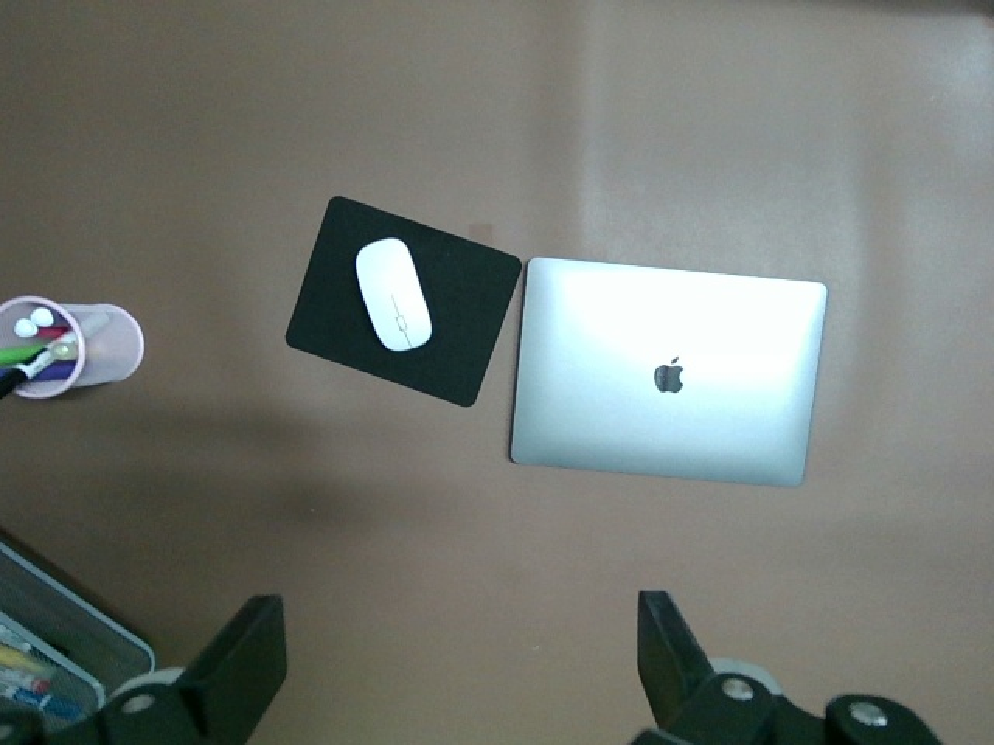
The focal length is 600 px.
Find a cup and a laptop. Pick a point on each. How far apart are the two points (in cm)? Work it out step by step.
Cup: at (112, 353), depth ≈ 58.3 cm
Laptop: at (677, 373), depth ≈ 61.2 cm
Difference across the image ≈ 56.0 cm
Depth difference = 61.2 - 58.3 = 2.9 cm
Straight-line distance = sqrt(difference across the image^2 + depth difference^2) = sqrt(56.0^2 + 2.9^2) = 56.1 cm
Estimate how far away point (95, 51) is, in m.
0.601
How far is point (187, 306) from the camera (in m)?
0.620
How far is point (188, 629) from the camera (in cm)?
64.6
